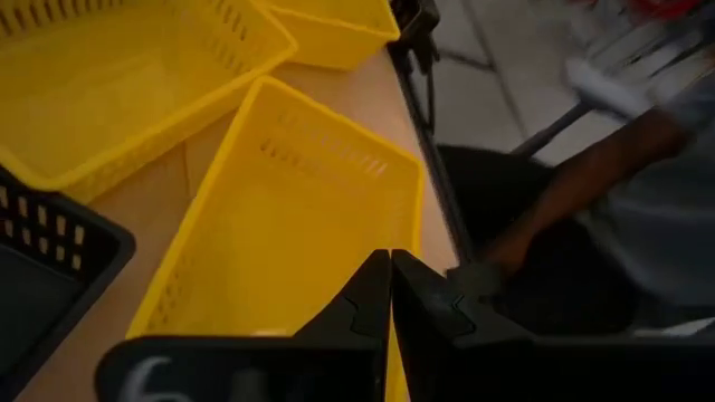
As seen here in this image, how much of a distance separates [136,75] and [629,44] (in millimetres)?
2592

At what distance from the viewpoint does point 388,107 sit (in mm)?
339

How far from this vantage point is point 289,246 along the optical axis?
0.232 metres

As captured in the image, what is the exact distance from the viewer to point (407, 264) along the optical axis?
91 mm

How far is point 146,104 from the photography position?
8.74 inches

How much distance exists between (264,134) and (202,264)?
9.2cm

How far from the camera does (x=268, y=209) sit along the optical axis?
235 mm

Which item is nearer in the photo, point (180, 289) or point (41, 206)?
point (41, 206)

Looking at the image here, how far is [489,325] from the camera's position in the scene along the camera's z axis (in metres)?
0.061

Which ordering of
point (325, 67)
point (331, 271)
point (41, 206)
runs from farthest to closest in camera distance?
point (325, 67) → point (331, 271) → point (41, 206)

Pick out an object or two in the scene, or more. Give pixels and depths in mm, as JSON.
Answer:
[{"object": "black basket", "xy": [46, 268], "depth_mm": 164}]

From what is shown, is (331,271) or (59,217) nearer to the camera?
(59,217)

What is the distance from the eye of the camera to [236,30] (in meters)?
0.251

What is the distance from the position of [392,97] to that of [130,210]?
244 millimetres

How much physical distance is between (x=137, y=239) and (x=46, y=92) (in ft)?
0.318

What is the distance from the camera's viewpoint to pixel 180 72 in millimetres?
244

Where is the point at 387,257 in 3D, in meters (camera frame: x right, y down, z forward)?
(0.007, 0.014, 0.097)

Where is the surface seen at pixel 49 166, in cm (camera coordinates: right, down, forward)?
(-15.8, -1.9, 18.2)
